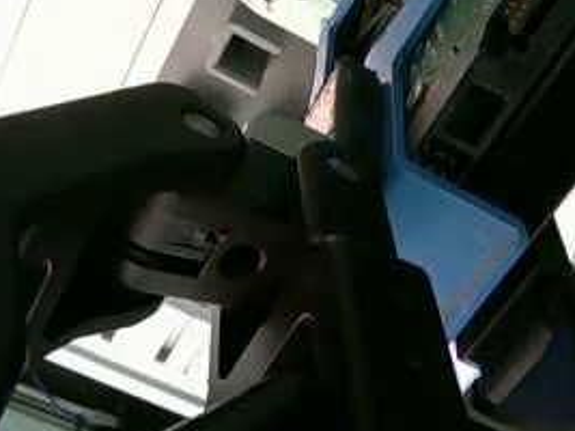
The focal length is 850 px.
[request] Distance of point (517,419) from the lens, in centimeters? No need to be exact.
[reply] Roughly 12 cm from the viewpoint.
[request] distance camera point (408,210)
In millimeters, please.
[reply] Its depth is about 136 mm.
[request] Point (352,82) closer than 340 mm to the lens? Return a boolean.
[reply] true
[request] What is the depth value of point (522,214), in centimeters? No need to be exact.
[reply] It's about 14 cm away.
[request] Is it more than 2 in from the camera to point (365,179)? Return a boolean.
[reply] true
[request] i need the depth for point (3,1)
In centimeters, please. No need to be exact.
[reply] Roughly 48 cm.
